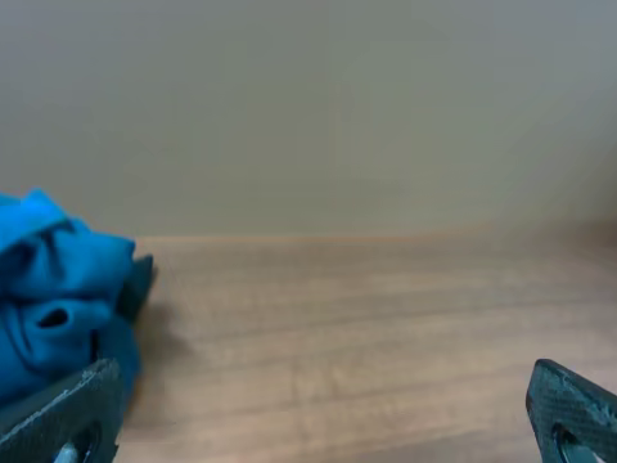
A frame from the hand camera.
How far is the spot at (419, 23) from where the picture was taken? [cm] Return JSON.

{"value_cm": 54.0}

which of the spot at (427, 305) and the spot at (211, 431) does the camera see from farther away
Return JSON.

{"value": "spot at (427, 305)"}

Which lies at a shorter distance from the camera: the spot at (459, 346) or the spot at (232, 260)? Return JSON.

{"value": "spot at (459, 346)"}

